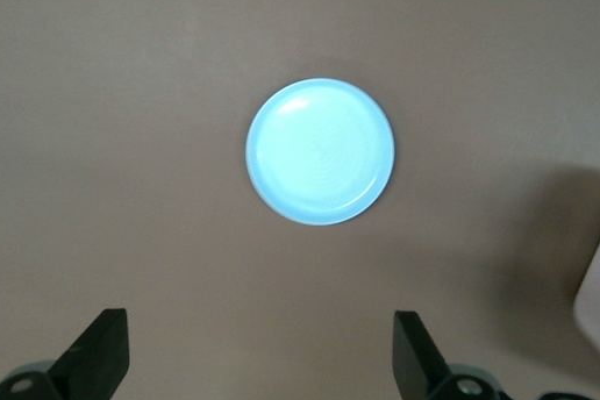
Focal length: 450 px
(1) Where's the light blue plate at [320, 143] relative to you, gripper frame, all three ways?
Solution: Should be 5.0 centimeters to the right, 5.3 centimeters up and 42.4 centimeters forward.
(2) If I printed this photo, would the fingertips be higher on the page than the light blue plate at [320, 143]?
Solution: No.
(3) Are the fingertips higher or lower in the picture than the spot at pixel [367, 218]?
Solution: In the picture, the fingertips appear lower than the spot at pixel [367, 218].
